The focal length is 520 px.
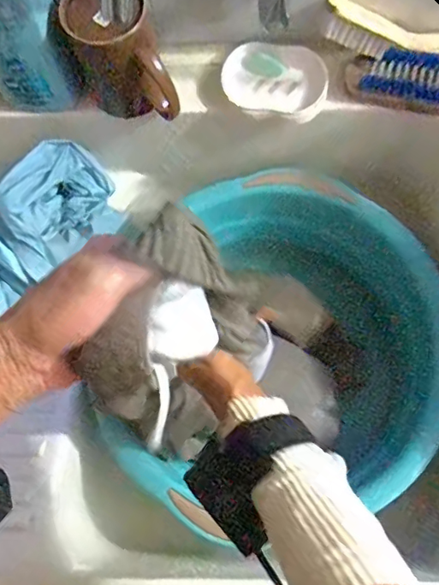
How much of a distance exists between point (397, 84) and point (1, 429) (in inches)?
21.42

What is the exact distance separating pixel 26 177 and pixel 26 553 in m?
0.377

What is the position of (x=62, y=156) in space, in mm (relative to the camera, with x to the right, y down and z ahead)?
(-178, -155, 603)

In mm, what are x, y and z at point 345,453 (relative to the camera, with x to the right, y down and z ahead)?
(137, 176, 553)

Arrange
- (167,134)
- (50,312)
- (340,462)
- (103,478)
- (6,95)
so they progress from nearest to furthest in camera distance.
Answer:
(50,312) < (340,462) < (103,478) < (6,95) < (167,134)

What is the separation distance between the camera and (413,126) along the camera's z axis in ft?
1.852

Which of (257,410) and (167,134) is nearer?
(257,410)

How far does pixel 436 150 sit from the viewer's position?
558mm

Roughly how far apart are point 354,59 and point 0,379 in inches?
19.73

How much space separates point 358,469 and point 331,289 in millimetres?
207

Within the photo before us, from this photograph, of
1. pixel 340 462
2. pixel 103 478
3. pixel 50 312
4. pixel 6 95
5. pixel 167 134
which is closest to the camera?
pixel 50 312

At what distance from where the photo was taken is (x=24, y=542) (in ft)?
1.501

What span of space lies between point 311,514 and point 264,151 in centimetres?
46.4

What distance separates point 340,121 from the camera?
594 millimetres

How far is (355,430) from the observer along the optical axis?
0.562m

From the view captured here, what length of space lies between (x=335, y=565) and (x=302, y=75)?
19.61 inches

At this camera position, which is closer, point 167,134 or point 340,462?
point 340,462

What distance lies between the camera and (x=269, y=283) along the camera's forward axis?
25.31 inches

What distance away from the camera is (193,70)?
0.596 m

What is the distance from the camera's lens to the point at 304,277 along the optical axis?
24.79 inches

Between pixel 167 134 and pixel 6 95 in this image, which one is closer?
pixel 6 95

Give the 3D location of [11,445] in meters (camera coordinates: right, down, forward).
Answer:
(-0.205, 0.151, 0.510)

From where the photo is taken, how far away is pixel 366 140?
1.941 feet
